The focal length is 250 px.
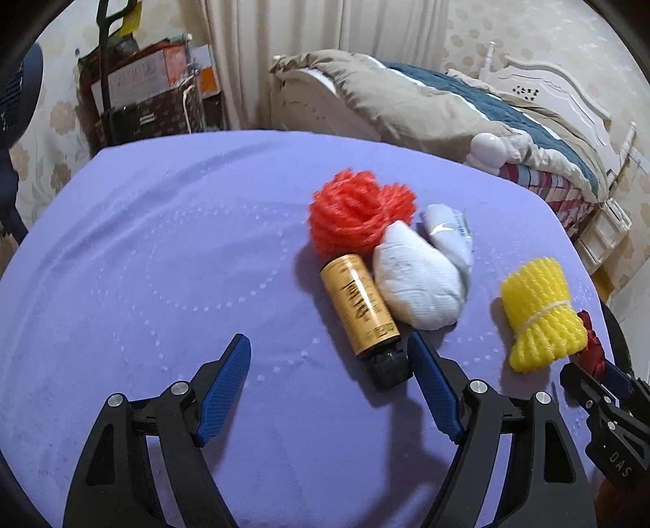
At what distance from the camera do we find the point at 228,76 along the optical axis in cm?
117.6

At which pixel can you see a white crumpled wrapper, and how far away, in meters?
[418, 280], 0.114 meters

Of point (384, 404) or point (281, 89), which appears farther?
point (281, 89)

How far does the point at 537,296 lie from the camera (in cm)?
10.7

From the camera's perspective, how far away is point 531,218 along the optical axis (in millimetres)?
218

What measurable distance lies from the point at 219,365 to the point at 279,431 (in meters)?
0.043

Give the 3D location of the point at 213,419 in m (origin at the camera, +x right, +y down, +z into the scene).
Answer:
(-0.038, 0.049, 0.066)

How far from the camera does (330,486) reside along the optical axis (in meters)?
0.081

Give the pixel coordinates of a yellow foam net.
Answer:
[538, 310]

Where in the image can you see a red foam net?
(358, 213)

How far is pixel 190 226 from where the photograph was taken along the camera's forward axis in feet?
0.559

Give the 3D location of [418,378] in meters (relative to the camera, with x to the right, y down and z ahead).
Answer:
(0.040, 0.047, 0.099)

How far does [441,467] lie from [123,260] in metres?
0.246

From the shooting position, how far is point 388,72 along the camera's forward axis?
606mm

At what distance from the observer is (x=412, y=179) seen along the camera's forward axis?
23.1 centimetres

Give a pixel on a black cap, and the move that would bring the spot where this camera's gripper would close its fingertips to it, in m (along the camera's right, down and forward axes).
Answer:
[389,367], offset (0.029, 0.009, -0.025)

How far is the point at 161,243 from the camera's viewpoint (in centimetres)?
15.8

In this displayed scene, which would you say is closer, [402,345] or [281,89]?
[402,345]

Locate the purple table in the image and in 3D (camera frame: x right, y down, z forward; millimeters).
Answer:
[162,252], at (-121, -15, 153)

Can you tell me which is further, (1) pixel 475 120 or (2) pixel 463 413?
(1) pixel 475 120

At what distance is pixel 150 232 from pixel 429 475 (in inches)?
9.78

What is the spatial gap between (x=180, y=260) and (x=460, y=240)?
18.5 cm
